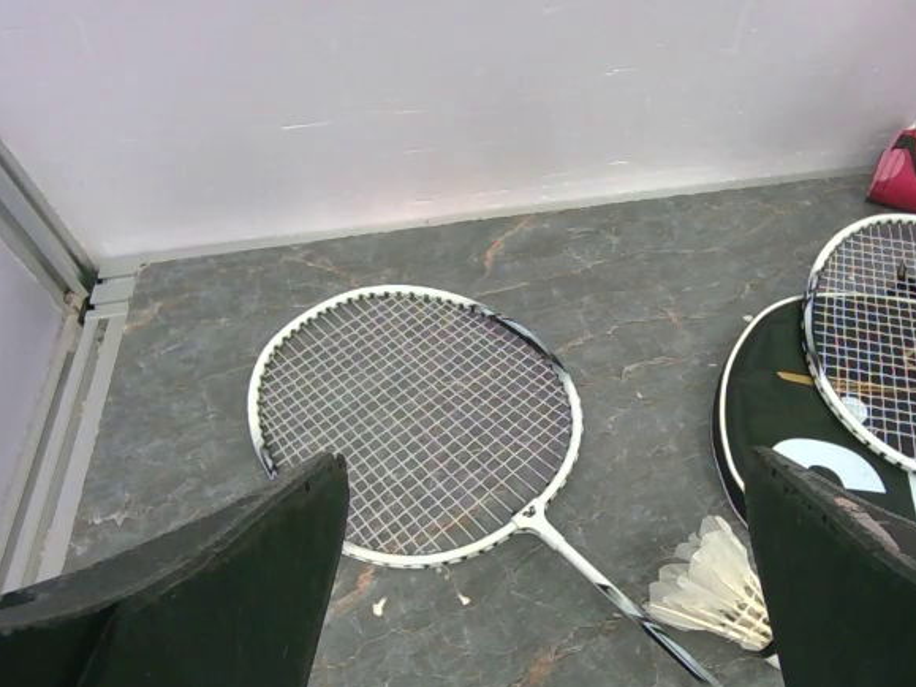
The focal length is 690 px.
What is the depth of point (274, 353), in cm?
48.6
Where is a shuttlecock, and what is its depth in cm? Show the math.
Pixel: (711, 586)
Endpoints: (704, 630), (735, 535)
Size in the image = √((735 − 704)² + (630 − 535)²) = 100 px
Physical size ≈ 5.0 cm
Distance from the camera = focal length × physical size / size in the image = 690 × 5.0 / 100 = 34.5 cm
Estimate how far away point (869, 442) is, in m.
0.41
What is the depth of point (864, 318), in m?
0.48
